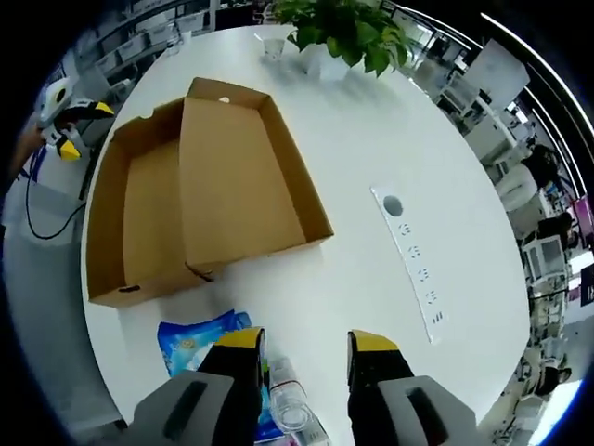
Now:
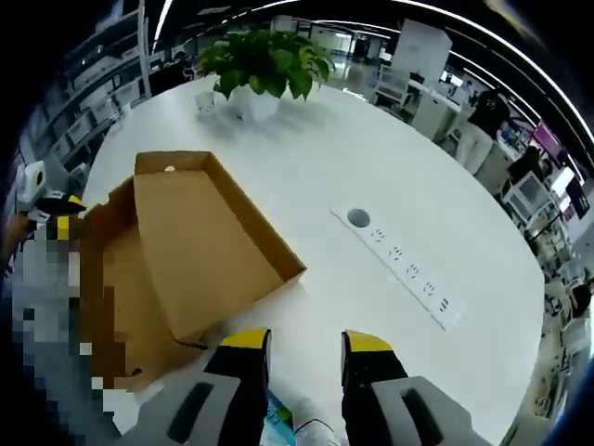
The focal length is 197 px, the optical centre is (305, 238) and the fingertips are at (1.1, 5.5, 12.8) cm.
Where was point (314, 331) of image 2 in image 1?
[317, 296]
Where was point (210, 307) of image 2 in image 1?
[228, 244]
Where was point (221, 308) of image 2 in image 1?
[240, 248]
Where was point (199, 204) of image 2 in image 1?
[245, 141]
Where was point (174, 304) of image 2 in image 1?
[195, 230]
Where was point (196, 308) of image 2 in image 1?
[215, 240]
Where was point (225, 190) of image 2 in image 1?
[274, 135]
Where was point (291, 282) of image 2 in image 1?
[313, 243]
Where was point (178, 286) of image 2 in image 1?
[204, 214]
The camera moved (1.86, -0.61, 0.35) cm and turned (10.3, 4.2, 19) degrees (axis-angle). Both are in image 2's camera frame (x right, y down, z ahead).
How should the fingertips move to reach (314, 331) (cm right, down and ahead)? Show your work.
In image 1: (317, 296)
Lens distortion: small
Corrected for the turn = (317, 296) rotated by (-10.3, -4.2, -19) degrees = (329, 331)
Parallax in x = 329 - 314 = 15 px
Pixels from centre = 329 - 305 = 24 px
Depth = (focal length * move right - pixels from centre * move ahead) / parallax = (197 * 1.86 - 24 * 0.35) / 15 = (366.42 - 8.4) / 15 = 358.02 / 15 = 23.9 cm
Right of the camera: about 1.1 cm
Down from the camera: about 12.1 cm
From the fingertips = (right, down, depth) - fingertips = (1.1, 12.1, 23.9) - (1.1, 5.5, 12.8) = (0.0, 6.6, 11.1) cm
Between the fingers? no
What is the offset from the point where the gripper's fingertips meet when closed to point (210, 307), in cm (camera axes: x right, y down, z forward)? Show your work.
In image 1: (228, 244)
Lens distortion: too large to triangulate
Estimated depth: about 16.9 cm
Right of the camera: about -9.4 cm
Down from the camera: about 6.7 cm
From the fingertips = (right, down, depth) - fingertips = (-9.4, 6.7, 16.9) - (1.1, 5.5, 12.8) = (-10.5, 1.2, 4.1) cm
Between the fingers? no
